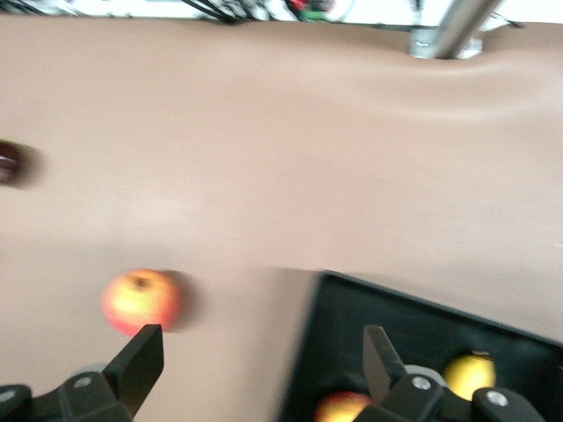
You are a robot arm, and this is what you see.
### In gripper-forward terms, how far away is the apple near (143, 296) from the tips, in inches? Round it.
approx. 8 in

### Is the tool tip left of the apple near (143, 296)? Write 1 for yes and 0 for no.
0

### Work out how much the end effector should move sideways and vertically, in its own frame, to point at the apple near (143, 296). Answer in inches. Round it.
left 6 in, then down 2 in

